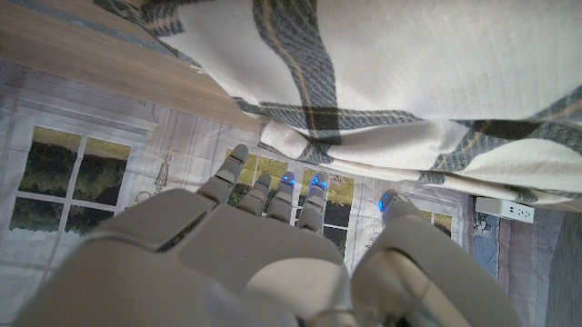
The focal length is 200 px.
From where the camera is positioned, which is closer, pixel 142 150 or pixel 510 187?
pixel 510 187

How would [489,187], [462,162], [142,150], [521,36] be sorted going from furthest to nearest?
[142,150] → [489,187] → [462,162] → [521,36]

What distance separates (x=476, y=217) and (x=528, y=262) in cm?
22.6

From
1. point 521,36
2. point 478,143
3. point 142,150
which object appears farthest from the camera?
point 142,150

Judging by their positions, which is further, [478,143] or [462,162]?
[462,162]

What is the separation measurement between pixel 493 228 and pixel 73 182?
1.173 m

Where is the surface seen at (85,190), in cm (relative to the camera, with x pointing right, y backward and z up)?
(-43.2, -41.6, -3.8)

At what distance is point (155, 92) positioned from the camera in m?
0.362

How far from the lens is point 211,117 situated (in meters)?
0.446

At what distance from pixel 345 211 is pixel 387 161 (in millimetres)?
321

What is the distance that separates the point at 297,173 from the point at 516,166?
1.231 feet

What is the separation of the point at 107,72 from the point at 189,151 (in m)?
0.183

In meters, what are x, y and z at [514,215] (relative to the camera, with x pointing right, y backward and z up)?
(0.664, -0.611, -0.127)

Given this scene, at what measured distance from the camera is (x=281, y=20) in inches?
4.78

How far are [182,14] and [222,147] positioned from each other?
34.9 centimetres

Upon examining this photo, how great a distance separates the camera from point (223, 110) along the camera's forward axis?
14.79 inches

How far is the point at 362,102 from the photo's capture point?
0.612 feet

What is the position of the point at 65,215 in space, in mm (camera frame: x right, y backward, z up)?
(-464, -408, -85)

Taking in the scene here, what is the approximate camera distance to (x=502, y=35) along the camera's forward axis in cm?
9.5

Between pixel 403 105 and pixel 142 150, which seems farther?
pixel 142 150

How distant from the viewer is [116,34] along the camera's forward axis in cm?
20.9

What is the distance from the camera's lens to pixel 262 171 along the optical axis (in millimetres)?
494

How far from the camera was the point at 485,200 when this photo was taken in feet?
2.085
